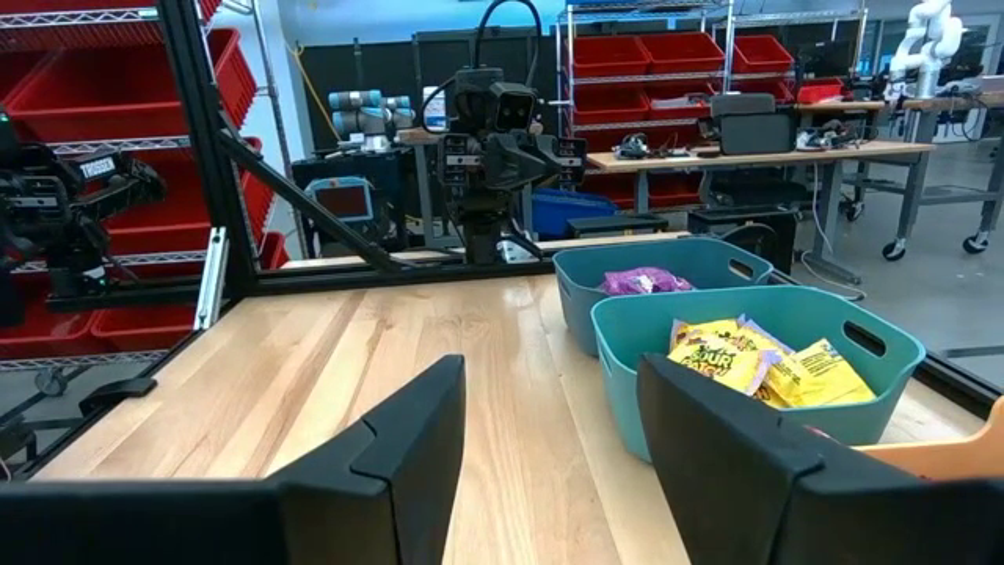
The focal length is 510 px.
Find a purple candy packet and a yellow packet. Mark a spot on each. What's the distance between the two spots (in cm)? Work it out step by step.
Purple candy packet: at (639, 281), depth ≈ 52.3 cm
Yellow packet: at (838, 386), depth ≈ 35.3 cm
Difference in the image plane ≈ 12.1 cm
Depth difference = 52.3 − 35.3 = 17.0 cm
Total distance = √(difference in the image plane² + depth difference²) = √(12.1² + 17.0²) = 20.9 cm
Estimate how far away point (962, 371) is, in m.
0.418
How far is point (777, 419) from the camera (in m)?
0.076
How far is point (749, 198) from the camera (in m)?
3.141
